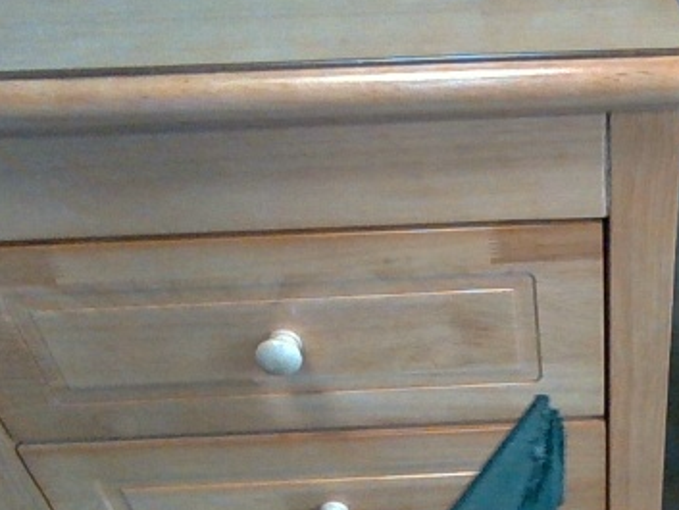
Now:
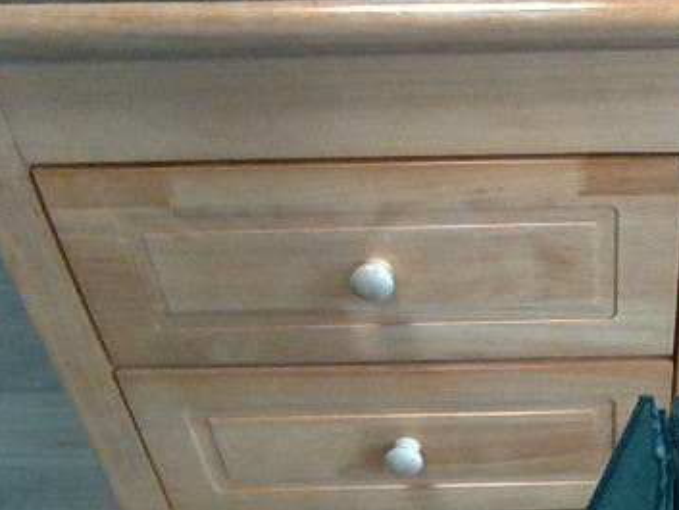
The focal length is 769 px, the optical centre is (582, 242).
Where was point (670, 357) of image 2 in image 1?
[601, 417]
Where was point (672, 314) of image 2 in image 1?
[599, 376]
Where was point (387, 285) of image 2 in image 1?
[294, 359]
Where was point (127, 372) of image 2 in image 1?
[30, 447]
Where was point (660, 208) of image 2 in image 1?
[580, 273]
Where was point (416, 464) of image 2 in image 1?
out of view
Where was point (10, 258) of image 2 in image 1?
out of view
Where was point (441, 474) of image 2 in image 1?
out of view
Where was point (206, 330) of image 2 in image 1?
[110, 404]
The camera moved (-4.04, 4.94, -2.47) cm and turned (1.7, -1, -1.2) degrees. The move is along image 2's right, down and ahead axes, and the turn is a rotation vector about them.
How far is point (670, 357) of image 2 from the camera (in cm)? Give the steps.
Match in image 1: (601, 417)
Lens distortion: small
Without the rotation = (601, 417) rotated by (-1.7, 1, 1.2) degrees = (611, 442)
Parallax in y = 442 − 357 = 85 px
Pixels from centre = 442 − 242 = 200 px
Depth = (focal length × move down − pixels from centre × move ahead) ÷ parallax = (769 × 4.94 − 200 × (-2.47)) ÷ 85 = (3798.86 − (-494)) ÷ 85 = 4292.86 ÷ 85 = 50.5 cm
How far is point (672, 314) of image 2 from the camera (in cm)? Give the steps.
Match in image 1: (599, 376)
Lens distortion: small
Without the rotation = (599, 376) rotated by (-1.7, 1, 1.2) degrees = (610, 400)
Parallax in y = 400 − 314 = 86 px
Pixels from centre = 400 − 242 = 158 px
Depth = (focal length × move down − pixels from centre × move ahead) ÷ parallax = (769 × 4.94 − 158 × (-2.47)) ÷ 86 = (3798.86 − (-390.26)) ÷ 86 = 4189.12 ÷ 86 = 48.7 cm
